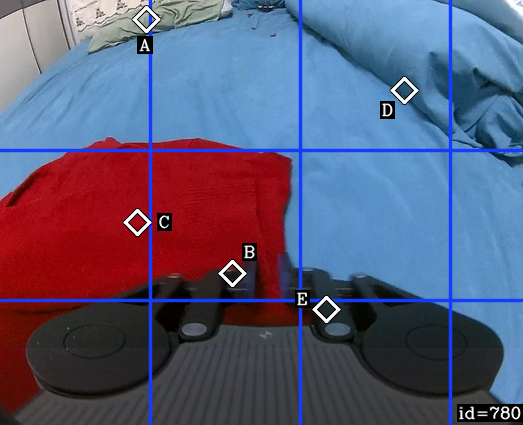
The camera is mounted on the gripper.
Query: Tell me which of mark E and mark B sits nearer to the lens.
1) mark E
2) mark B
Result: 1)
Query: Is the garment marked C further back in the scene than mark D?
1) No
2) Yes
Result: 1)
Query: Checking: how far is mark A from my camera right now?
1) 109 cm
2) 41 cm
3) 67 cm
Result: 3)
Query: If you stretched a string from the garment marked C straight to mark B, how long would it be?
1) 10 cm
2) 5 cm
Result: 1)
